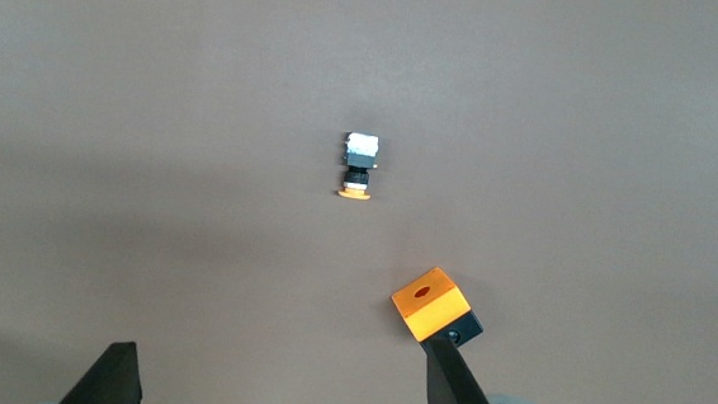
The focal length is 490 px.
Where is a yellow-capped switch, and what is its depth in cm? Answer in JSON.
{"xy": [431, 304], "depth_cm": 55.6}
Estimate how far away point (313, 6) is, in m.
0.580
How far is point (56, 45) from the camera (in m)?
0.569
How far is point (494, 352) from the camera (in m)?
0.648
